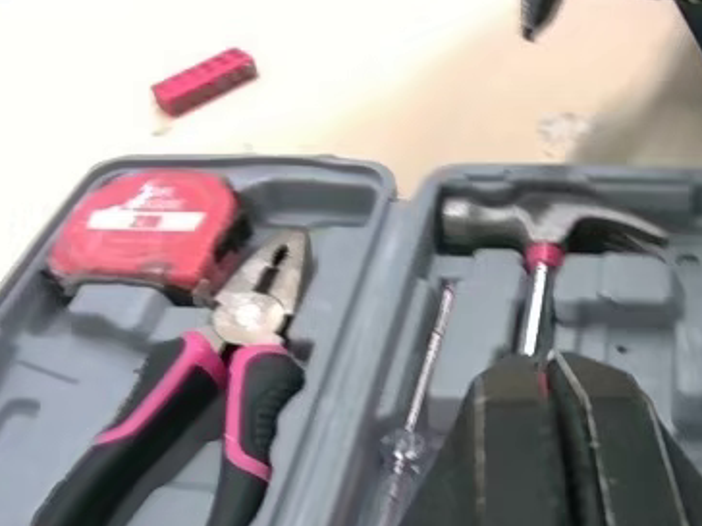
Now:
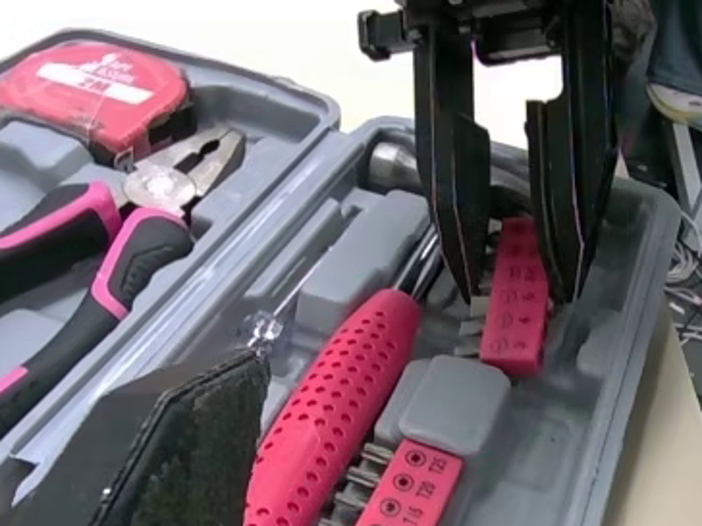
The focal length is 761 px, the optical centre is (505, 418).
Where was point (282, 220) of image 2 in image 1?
[386, 321]
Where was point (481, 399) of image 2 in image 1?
hidden
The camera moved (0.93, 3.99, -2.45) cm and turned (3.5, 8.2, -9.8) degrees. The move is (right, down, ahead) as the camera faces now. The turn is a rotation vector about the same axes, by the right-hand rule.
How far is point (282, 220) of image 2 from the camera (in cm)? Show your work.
Match in image 1: (386, 321)
Lens distortion: small
Corrected for the turn = (386, 321) rotated by (-3.5, -8.2, 9.8) degrees = (288, 337)
Disparity in y = 337 - 220 = 117 px
Pixels from centre = 337 - 418 = -81 px
Depth = (focal length * move down - pixels from centre * move ahead) / disparity = (761 * 3.99 - (-81) * (-2.45)) / 117 = (3036.39 - 198.45) / 117 = 2837.94 / 117 = 24.3 cm
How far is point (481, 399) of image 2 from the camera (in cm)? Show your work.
Match in image 1: hidden, so can't triangulate
Estimated depth ~ 20.5 cm
